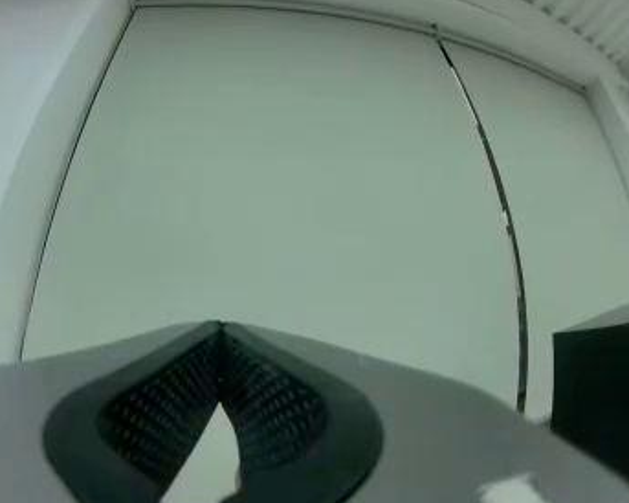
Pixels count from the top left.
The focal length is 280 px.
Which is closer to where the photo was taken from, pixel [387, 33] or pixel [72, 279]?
Pixel [72, 279].
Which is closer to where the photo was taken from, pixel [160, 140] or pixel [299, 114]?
Pixel [160, 140].
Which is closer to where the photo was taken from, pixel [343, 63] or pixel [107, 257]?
Pixel [107, 257].
